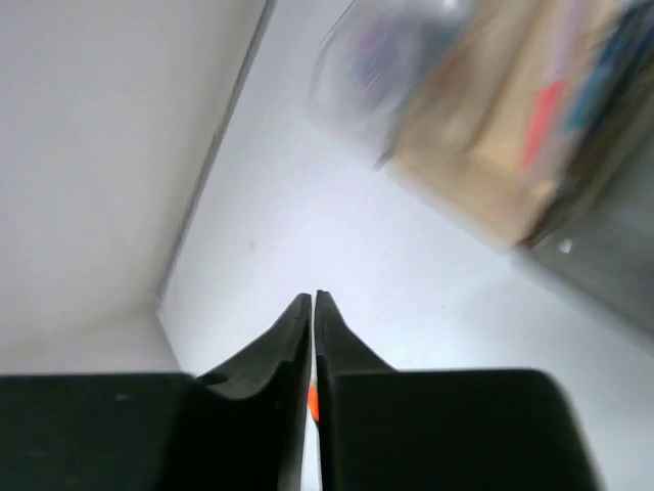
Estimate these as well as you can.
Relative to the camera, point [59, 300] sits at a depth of 27.6 inches.
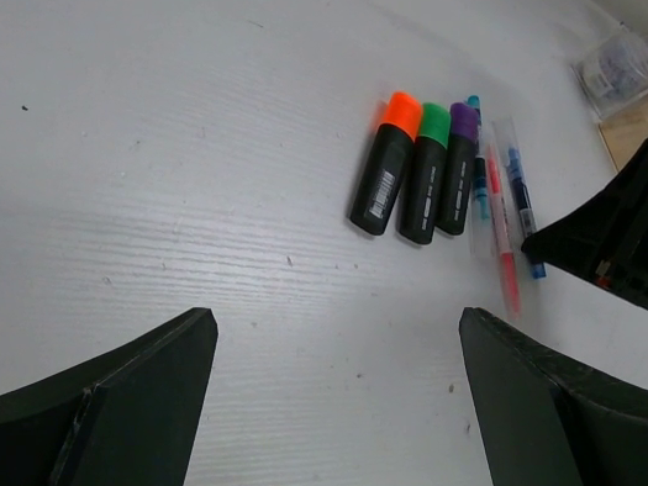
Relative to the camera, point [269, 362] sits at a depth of 9.1 inches.
